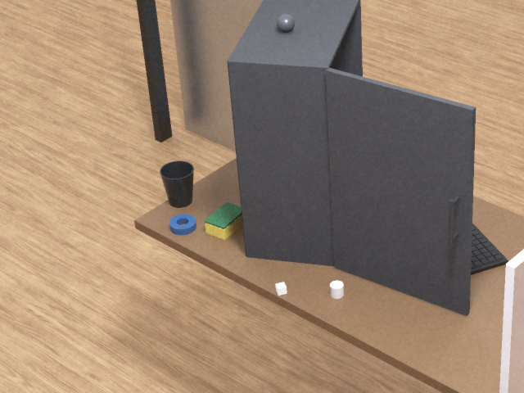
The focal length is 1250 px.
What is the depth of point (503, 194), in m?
4.521
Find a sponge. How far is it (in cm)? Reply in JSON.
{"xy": [224, 221], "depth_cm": 320.2}
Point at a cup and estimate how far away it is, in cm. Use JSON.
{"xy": [178, 182], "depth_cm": 328.2}
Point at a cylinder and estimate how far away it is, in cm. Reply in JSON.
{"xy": [336, 289], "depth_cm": 295.8}
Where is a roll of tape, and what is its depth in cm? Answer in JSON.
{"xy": [182, 220], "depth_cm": 327.0}
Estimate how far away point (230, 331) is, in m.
3.989
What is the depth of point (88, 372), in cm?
387.3
